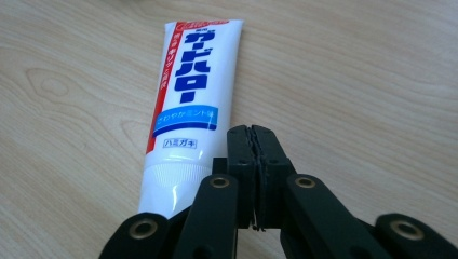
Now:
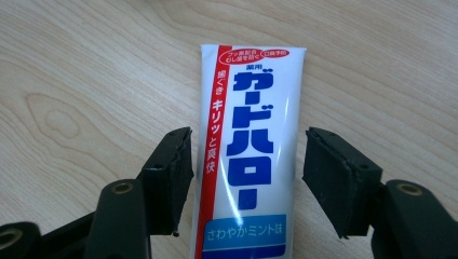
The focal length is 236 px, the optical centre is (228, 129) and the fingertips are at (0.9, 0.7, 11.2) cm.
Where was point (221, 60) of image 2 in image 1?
[178, 28]
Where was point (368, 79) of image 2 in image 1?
[295, 40]
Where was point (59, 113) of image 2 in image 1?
[53, 80]
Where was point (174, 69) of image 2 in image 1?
[145, 45]
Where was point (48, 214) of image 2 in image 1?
[38, 150]
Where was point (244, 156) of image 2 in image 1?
[188, 75]
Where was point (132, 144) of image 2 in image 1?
[110, 96]
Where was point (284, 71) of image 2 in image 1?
[224, 31]
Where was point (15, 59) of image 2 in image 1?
[20, 47]
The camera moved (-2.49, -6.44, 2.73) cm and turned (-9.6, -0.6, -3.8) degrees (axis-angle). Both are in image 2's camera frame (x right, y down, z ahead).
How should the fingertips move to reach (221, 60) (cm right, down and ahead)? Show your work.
In image 1: (178, 28)
Lens distortion: small
Without the rotation = (178, 28) rotated by (9.6, 0.6, 3.8) degrees = (185, -26)
Parallax in y = -26 - 60 = -86 px
Pixels from centre = -26 - 129 = -155 px
Depth = (focal length * move down - pixels from centre * move ahead) / parallax = (236 * (-6.44) - (-155) * 2.73) / (-86) = (-1519.84 - (-423.15)) / (-86) = -1096.69 / (-86) = 12.8 cm
Right of the camera = (x - centre x) * depth / focal length = (221 - 228) * 12.8 / 236 = -0.4 cm
Down from the camera = (y - centre y) * depth / focal length = (60 - 129) * 12.8 / 236 = -3.7 cm
From the fingertips = (right, down, depth) - fingertips = (-0.4, -3.7, 12.8) - (0.9, 0.7, 11.2) = (-1.3, -4.4, 1.6) cm
Is that point where the fingertips would close? no
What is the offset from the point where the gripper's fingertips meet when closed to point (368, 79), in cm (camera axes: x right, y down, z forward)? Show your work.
In image 1: (295, 40)
Lens distortion: small
Without the rotation = (295, 40) rotated by (9.6, 0.6, 3.8) degrees = (311, -4)
Parallax in y = -4 - 79 = -83 px
Pixels from centre = -4 - 129 = -133 px
Depth = (focal length * move down - pixels from centre * move ahead) / parallax = (236 * (-6.44) - (-133) * 2.73) / (-83) = (-1519.84 - (-363.09)) / (-83) = -1156.75 / (-83) = 13.9 cm
Right of the camera = (x - centre x) * depth / focal length = (368 - 228) * 13.9 / 236 = 8.2 cm
Down from the camera = (y - centre y) * depth / focal length = (79 - 129) * 13.9 / 236 = -2.9 cm
From the fingertips = (right, down, depth) - fingertips = (8.2, -2.9, 13.9) - (0.9, 0.7, 11.2) = (7.3, -3.6, 2.7) cm
Is that point where the fingertips would close? no
